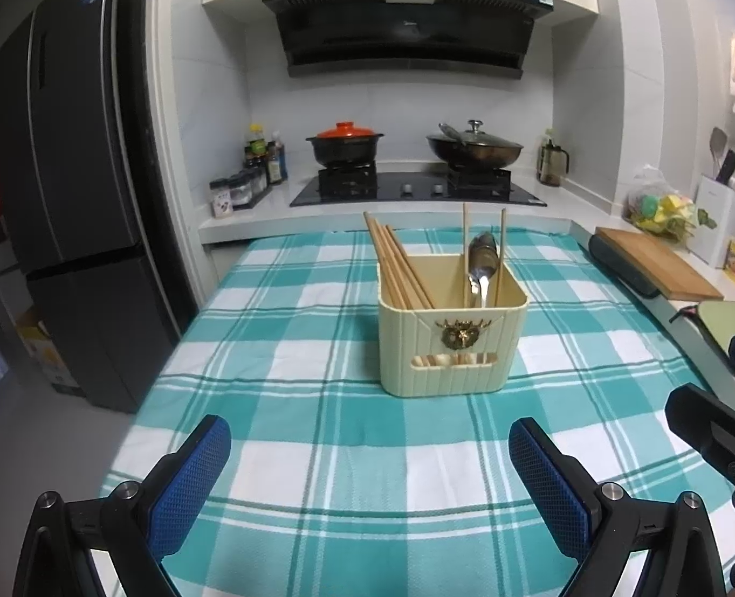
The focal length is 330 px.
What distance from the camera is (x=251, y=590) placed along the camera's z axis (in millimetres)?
187

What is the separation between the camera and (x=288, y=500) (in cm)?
27.1

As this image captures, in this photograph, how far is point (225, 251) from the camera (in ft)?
2.889

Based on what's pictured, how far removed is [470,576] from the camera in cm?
19.4

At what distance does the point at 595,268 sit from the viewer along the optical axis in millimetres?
658

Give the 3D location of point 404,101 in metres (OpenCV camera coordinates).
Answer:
(0.143, -0.785, 1.152)

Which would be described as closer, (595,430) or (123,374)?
(595,430)

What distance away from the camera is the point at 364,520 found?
0.252m

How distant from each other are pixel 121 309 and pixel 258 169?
2.177 feet

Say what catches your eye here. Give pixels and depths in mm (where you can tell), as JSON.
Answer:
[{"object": "cream ribbed utensil holder", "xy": [452, 340], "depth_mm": 330}, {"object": "teal checked tablecloth", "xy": [317, 453], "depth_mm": 319}, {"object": "wok", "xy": [473, 146], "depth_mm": 872}, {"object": "metal spoon", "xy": [481, 262], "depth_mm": 398}, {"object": "dark fridge", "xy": [63, 210]}, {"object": "red-lidded pot", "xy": [345, 143], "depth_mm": 939}]

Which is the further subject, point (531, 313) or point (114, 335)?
point (114, 335)

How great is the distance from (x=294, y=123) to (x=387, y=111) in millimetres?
375

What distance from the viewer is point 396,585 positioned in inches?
7.69

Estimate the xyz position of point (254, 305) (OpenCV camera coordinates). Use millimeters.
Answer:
(-202, 10, 576)

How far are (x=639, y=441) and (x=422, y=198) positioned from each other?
30.98 inches

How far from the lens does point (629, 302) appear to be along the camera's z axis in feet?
1.751

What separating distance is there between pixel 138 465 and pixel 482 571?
0.384 metres

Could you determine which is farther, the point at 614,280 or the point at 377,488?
the point at 614,280
